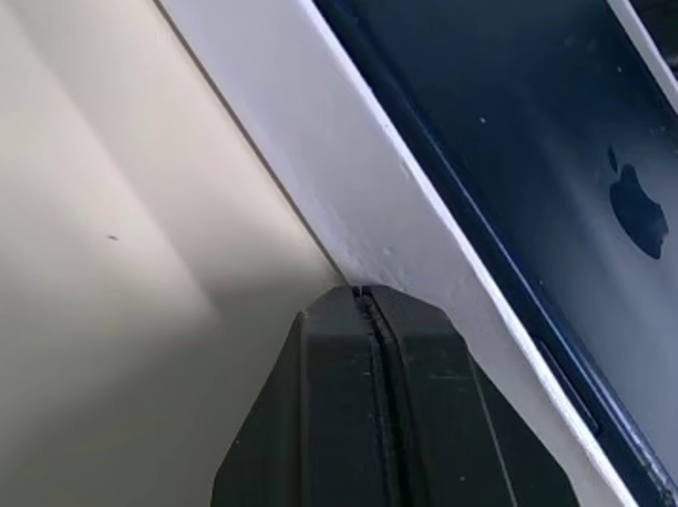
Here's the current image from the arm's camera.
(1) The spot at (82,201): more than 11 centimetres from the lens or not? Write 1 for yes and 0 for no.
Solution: 0
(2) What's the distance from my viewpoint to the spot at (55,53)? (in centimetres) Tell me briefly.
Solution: It's roughly 8.8 centimetres from the lens.
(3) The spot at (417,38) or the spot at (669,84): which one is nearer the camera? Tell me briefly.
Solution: Going with the spot at (417,38).
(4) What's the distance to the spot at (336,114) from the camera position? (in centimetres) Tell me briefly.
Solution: Approximately 9.0 centimetres.
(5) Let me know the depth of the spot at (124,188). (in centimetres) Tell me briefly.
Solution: Roughly 8.8 centimetres.
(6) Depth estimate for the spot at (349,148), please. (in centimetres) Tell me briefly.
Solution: It's roughly 9.1 centimetres from the lens.
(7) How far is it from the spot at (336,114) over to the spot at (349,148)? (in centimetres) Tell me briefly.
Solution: Looks like 0.4 centimetres.
